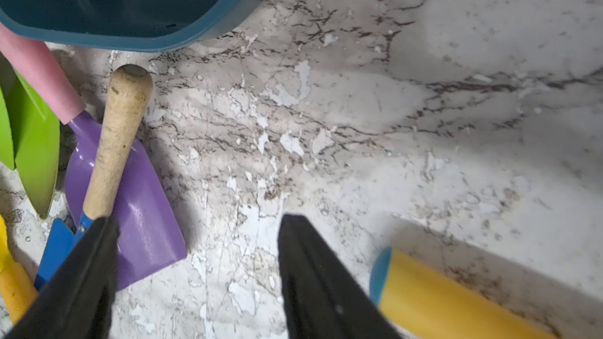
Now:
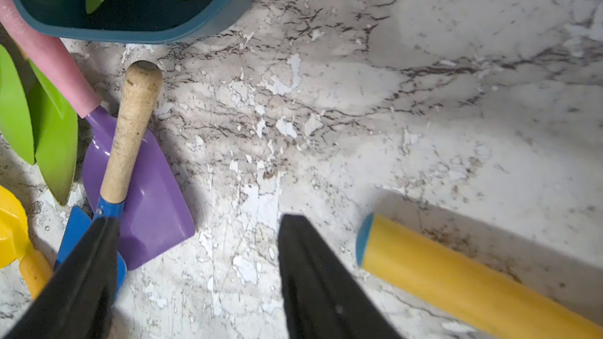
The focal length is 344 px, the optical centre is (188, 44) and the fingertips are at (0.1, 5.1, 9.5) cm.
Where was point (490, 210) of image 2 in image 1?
[527, 250]
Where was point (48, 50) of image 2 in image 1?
[26, 49]
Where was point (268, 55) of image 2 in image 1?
[273, 61]
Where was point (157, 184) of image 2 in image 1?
[146, 199]
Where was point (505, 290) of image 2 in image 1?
out of view
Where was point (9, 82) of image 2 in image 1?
out of view
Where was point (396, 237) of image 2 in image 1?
[415, 276]
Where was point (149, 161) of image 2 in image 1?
[138, 173]
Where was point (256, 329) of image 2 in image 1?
out of view
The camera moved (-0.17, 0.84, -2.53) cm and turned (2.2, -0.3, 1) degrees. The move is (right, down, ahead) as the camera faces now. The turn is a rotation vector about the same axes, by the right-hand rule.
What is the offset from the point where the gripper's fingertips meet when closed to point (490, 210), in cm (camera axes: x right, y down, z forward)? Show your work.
Match in image 1: (527, 250)
Lens distortion: small
Without the rotation = (527, 250) rotated by (-2.2, 0.3, -1) degrees = (543, 263)
Shift in x = 543 - 490 = 53 px
Pixels from centre = 543 - 188 = 355 px
Depth = (focal length * move right - pixels from centre * move ahead) / shift = (344 * (-0.17) - 355 * (-2.53)) / 53 = (-58.48 - (-898.15)) / 53 = 839.67 / 53 = 15.8 cm
Right of the camera ~ 13.9 cm
Down from the camera ~ 7.1 cm
From the fingertips = (right, down, depth) - fingertips = (13.9, 7.1, 15.8) - (0.1, 5.1, 9.5) = (13.8, 2.0, 6.3) cm
If I closed now, would that point be between the fingertips? no
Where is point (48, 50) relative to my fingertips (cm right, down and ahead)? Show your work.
Match in image 1: (26, 49)
Lens distortion: small
Without the rotation = (26, 49) rotated by (-2.2, 0.3, -1) degrees = (28, 65)
Shift in x = 28 - 48 = -20 px
Pixels from centre = 28 - 188 = -160 px
Depth = (focal length * move right - pixels from centre * move ahead) / shift = (344 * (-0.17) - (-160) * (-2.53)) / (-20) = (-58.48 - 404.8) / (-20) = -463.28 / (-20) = 23.2 cm
Right of the camera = (x - centre x) * depth / focal length = (48 - 188) * 23.2 / 344 = -9.4 cm
Down from the camera = (y - centre y) * depth / focal length = (50 - 44) * 23.2 / 344 = 0.4 cm
From the fingertips = (right, down, depth) - fingertips = (-9.4, 0.4, 23.2) - (0.1, 5.1, 9.5) = (-9.5, -4.7, 13.7) cm
If I closed now, would that point be between the fingertips? no
